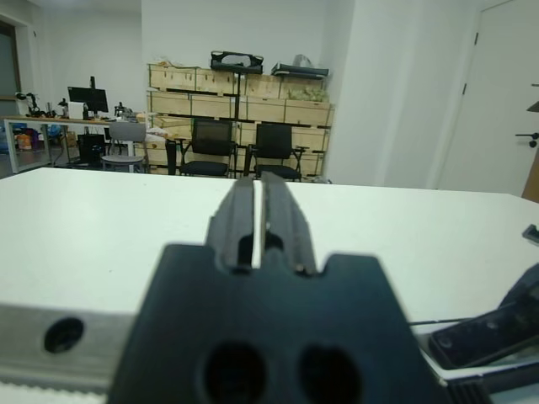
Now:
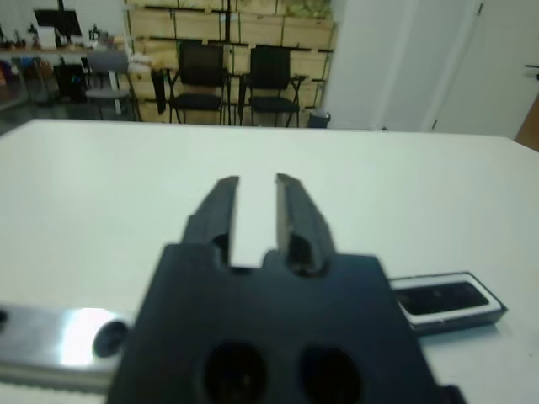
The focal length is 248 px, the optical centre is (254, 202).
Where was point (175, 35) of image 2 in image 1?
[191, 113]
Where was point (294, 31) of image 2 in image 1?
[295, 111]
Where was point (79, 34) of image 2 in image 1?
[106, 110]
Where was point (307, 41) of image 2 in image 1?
[307, 119]
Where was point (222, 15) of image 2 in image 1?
[233, 98]
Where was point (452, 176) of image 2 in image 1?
[463, 224]
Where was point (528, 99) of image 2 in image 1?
[525, 165]
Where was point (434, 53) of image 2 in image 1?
[425, 128]
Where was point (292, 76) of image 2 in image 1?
[294, 147]
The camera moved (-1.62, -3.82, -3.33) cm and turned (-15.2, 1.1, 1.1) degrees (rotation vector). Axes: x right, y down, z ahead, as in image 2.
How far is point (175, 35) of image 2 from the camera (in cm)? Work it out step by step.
Match in image 1: (191, 113)
Lens distortion: small
Corrected for the turn = (191, 113) rotated by (15.2, -1.1, -1.1) degrees = (173, 29)
Parallax in y = 29 - 35 = -6 px, too small to triangulate
Depth ≈ 274.2 cm
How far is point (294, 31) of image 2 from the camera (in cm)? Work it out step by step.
Match in image 1: (295, 111)
Lens distortion: small
Corrected for the turn = (295, 111) rotated by (15.2, -1.1, -1.1) degrees = (293, 26)
Parallax in y = 26 - 31 = -5 px, too small to triangulate
Depth ≈ 269.9 cm
